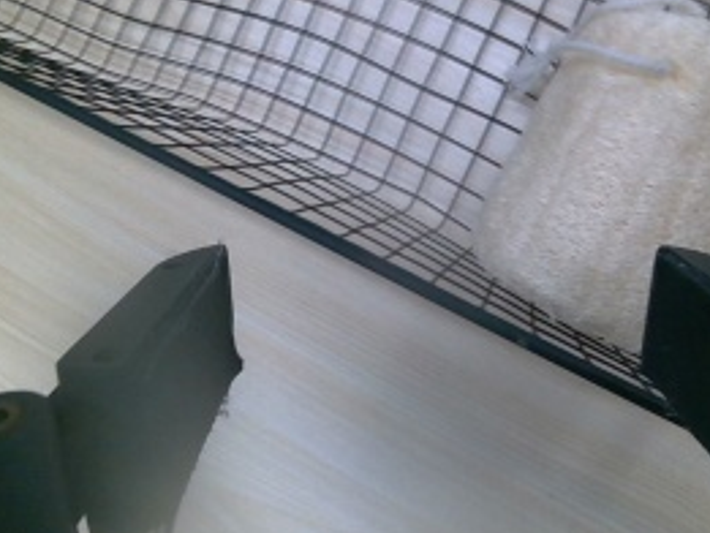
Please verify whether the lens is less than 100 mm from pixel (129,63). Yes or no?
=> no
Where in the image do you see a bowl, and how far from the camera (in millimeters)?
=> can't see any bowl
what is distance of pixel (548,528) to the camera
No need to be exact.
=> 206 mm
